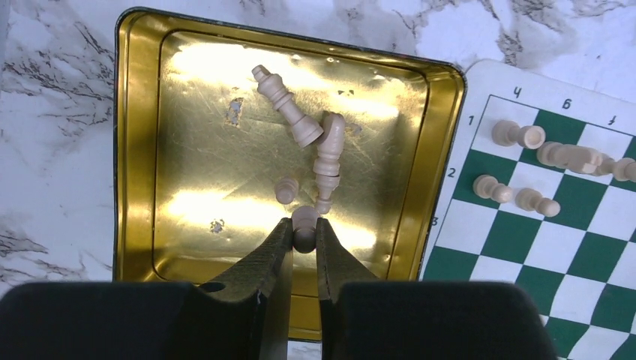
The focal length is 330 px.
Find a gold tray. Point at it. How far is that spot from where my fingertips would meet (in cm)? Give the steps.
Where the fingertips would meet: at (305, 225), depth ≈ 14.9 cm
Gold tray: at (208, 150), depth ≈ 21.2 cm
Forward = object depth − fingertip depth = 21.2 − 14.9 = 6.3 cm
Right of the fingertips ≈ -6.6 cm
Down from the fingertips ≈ -4.1 cm
Total distance = √(forward² + right² + down²) = √(6.3² + (-6.6)² + (-4.1)²) = 10.0 cm
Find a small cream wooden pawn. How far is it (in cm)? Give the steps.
Location: (489, 189)
Opposite edges: (473, 182), (512, 195)
Size in pixels = √((512 − 473)² + (195 − 182)²) = 41 px
Physical size ≈ 2.7 cm
Distance from the camera = focal length × physical size / size in pixels = 330 × 2.7 / 41 = 21.7 cm
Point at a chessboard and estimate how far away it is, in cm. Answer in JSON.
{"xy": [564, 255], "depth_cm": 24.7}
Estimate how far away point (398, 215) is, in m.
0.231
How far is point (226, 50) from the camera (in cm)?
19.8
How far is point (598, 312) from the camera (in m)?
0.261
